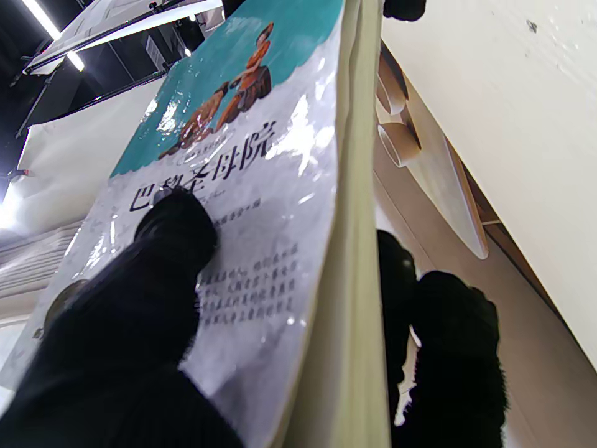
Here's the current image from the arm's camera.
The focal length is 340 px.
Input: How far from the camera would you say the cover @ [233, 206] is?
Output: 4.2 inches
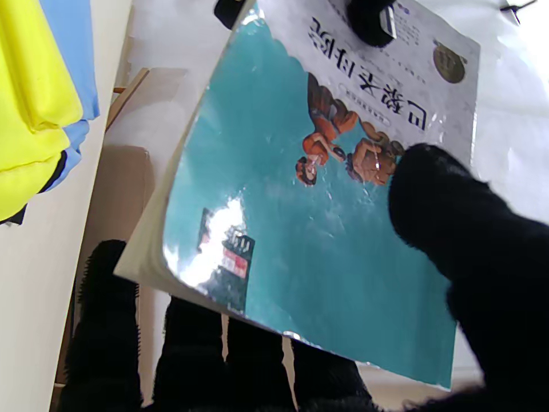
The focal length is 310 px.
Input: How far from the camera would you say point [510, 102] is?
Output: 30.8 inches
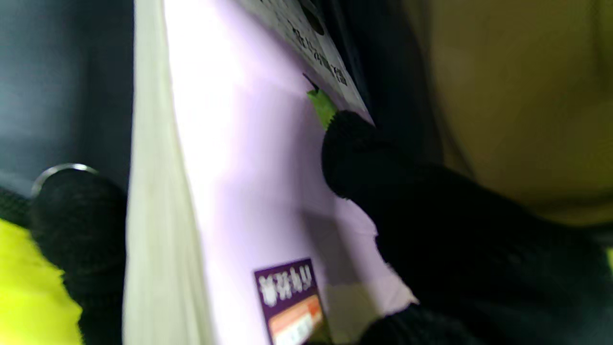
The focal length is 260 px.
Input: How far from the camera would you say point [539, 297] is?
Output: 1.8 inches
